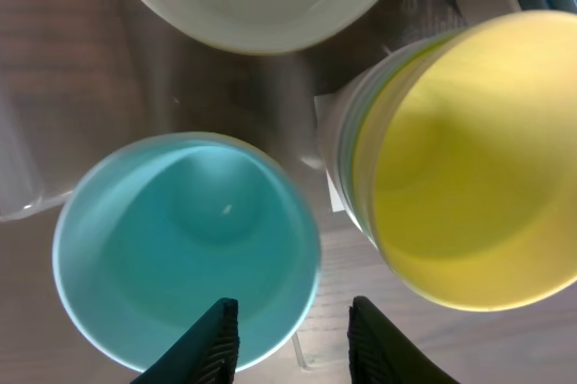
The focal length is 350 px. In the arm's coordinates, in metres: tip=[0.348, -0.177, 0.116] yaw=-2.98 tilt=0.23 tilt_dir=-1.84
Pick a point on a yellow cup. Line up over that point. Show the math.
Yellow cup: at (493, 203)
Spot straight below the gripper: (266, 208)
Gap right in the image ≈ 0.083 m
Gap up in the image ≈ 0.022 m
Image right, in the arm's axes = (cos(yaw), sin(yaw)) = (cos(-2.98), sin(-2.98)) = (-0.987, -0.161)
Image up, in the arm's axes = (-sin(yaw), cos(yaw)) = (0.161, -0.987)
Move = gap right × image right + gap up × image up = 0.083 × (-0.987, -0.161) + 0.022 × (0.161, -0.987) = (-0.078, -0.035) m
New position = tip + move = (0.348, -0.177) + (-0.078, -0.035) = (0.270, -0.212) m
Length of the move = √((-0.078)² + (-0.035)²) = 0.085 m
Lined up before the move (within 0.02 m)? 0.085 ≥ 0.02, so no
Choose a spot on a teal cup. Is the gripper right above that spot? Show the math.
Teal cup: at (187, 230)
Spot straight below the gripper: (266, 208)
Gap right in the image ≈ -0.045 m
Gap up in the image ≈ -0.013 m
Image right, in the arm's axes = (cos(yaw), sin(yaw)) = (cos(-2.98), sin(-2.98)) = (-0.987, -0.161)
Image up, in the arm's axes = (-sin(yaw), cos(yaw)) = (0.161, -0.987)
Move = gap right × image right + gap up × image up = -0.045 × (-0.987, -0.161) + (-0.013) × (0.161, -0.987) = (0.042, 0.020) m
New position = tip + move = (0.348, -0.177) + (0.042, 0.020) = (0.390, -0.157) m
Length of the move = √(0.042² + 0.020²) = 0.047 m
Lined up (within 0.02 m)? 0.047 ≥ 0.02, so no
